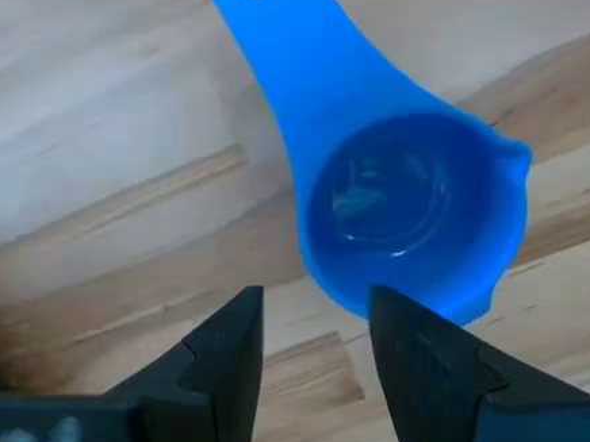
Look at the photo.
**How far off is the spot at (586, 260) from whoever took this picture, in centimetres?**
20.5 centimetres

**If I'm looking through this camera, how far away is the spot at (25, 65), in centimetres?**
17.1 centimetres

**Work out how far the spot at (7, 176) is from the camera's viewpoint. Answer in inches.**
7.2 inches

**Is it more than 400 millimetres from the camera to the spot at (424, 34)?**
No

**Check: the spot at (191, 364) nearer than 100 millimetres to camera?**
Yes

